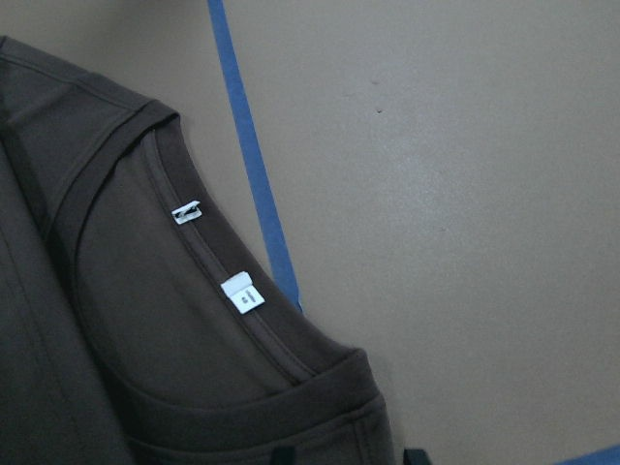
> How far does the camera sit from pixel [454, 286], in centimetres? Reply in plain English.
Approximately 20.3 centimetres.
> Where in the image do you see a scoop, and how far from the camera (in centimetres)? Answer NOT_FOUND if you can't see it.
NOT_FOUND
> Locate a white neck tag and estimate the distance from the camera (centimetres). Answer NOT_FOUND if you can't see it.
[242, 293], 20.9 centimetres
